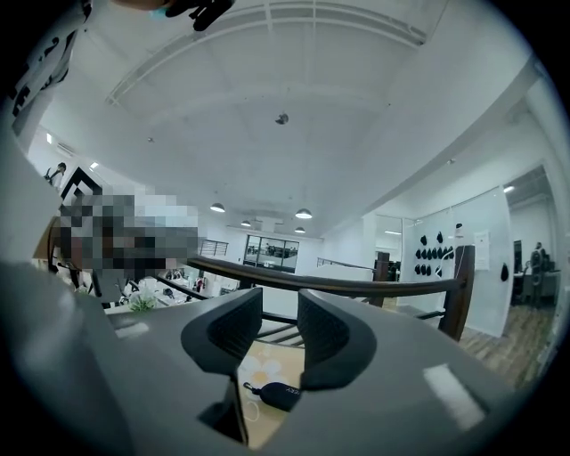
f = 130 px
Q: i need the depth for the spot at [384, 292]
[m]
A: Around 0.55 meters.
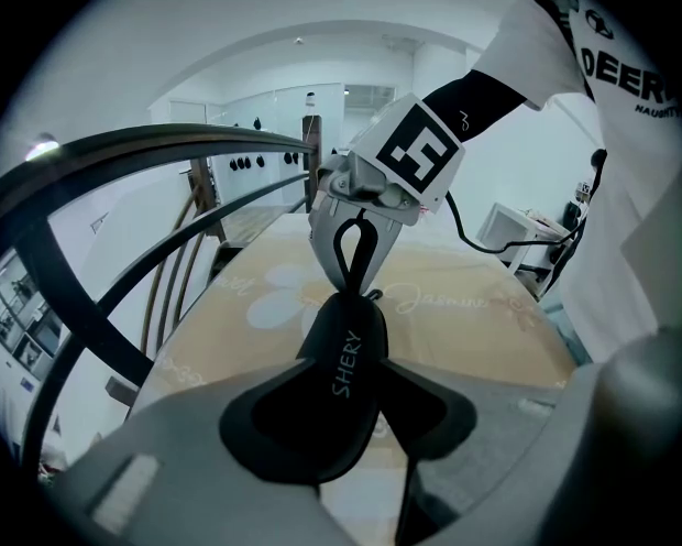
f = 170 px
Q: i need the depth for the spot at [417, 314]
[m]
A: Around 0.20 meters.
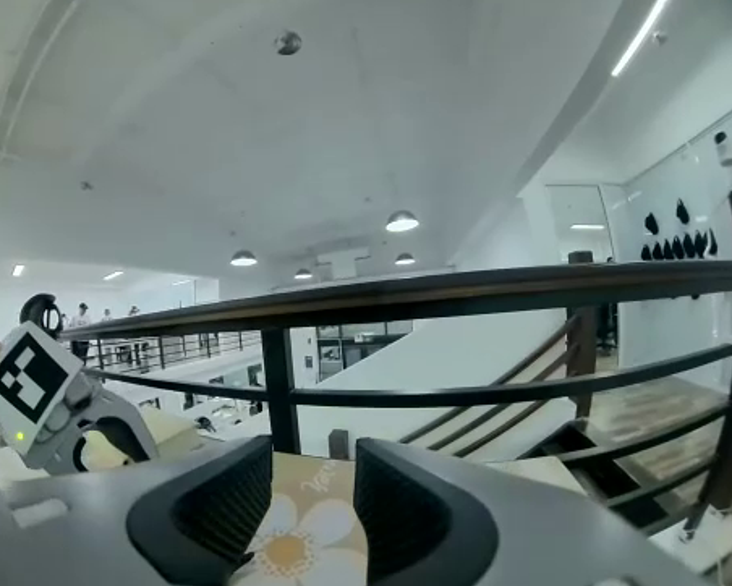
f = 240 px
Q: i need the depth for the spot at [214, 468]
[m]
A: Around 0.06 meters.
